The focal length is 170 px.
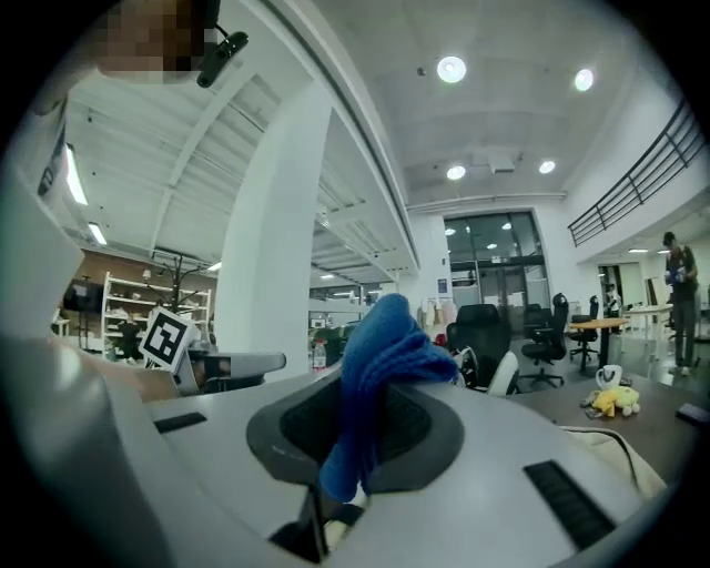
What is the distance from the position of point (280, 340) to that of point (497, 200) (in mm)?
7090

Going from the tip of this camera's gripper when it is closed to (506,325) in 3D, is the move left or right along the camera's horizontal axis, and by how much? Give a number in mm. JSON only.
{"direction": "right", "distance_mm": 1115}

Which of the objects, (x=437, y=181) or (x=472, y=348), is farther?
(x=437, y=181)

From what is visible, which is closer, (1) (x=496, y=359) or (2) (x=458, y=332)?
(1) (x=496, y=359)

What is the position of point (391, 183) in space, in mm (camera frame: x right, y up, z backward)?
(388, 1257, -1867)

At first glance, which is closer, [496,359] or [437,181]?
[496,359]

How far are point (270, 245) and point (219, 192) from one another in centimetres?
232.7

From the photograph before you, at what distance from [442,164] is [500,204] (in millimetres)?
2445

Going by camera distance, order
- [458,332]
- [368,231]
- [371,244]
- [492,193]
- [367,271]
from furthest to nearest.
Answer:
[492,193]
[371,244]
[368,231]
[367,271]
[458,332]

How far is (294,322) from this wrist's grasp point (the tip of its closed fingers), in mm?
424

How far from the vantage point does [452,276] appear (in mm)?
5211

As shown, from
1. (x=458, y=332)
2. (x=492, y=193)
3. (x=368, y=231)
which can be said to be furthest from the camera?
(x=492, y=193)

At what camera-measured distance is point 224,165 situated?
1.30 m

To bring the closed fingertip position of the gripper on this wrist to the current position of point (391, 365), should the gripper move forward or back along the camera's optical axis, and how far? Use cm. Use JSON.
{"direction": "back", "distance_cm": 2.2}

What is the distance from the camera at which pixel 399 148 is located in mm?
4049

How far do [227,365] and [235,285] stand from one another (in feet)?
1.02

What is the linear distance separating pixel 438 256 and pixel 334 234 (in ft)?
17.02

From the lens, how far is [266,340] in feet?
1.25

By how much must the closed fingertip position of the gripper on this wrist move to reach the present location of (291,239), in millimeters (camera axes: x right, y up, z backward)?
(-205, 195, -380)

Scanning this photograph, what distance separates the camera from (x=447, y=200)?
16.127 ft

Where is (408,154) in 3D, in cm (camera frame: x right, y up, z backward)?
(150.7, 400.6, -426.3)

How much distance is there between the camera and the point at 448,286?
4955mm

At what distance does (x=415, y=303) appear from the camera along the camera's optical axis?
210.94 inches

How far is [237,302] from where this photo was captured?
38.0 centimetres

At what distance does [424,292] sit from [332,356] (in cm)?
477.1

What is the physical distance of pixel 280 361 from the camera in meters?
0.21

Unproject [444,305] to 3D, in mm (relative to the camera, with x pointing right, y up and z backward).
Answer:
(2595, -633, -4793)
